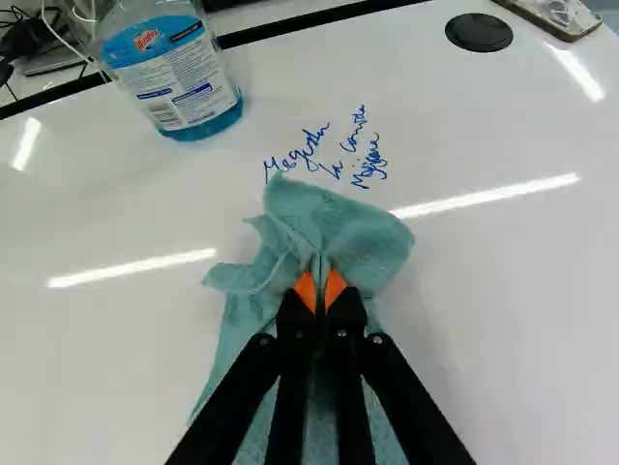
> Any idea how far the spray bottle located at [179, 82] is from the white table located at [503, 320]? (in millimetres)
372
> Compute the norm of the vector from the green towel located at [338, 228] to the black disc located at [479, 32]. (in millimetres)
379
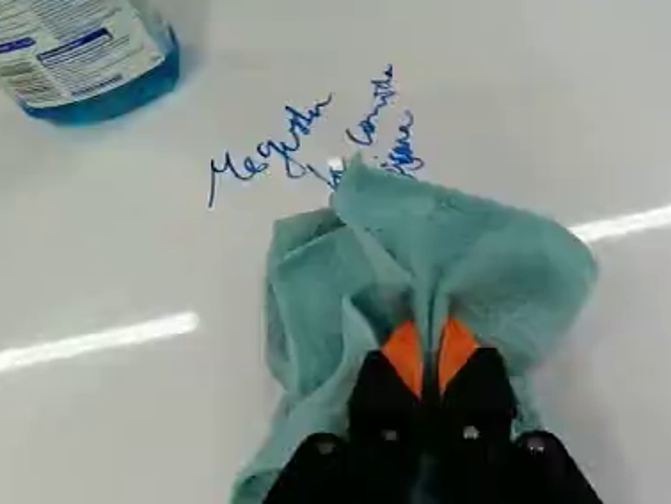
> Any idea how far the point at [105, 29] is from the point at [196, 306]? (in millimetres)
179
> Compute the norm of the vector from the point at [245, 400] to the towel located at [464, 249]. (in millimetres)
138
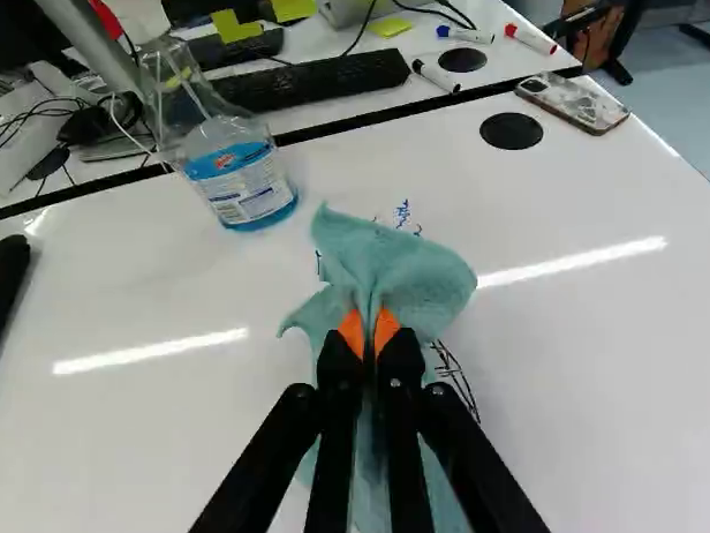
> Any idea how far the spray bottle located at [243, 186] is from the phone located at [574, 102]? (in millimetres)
504
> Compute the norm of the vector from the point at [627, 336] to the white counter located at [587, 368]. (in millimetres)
56
